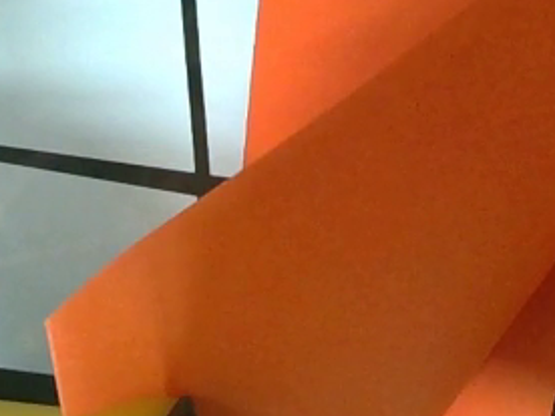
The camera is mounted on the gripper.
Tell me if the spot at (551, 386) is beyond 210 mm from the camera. no
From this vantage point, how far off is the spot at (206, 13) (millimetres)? 126 mm
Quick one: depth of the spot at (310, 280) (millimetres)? 87 mm
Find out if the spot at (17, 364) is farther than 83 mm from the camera yes
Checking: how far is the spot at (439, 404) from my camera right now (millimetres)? 93 mm
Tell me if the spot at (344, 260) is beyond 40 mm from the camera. yes
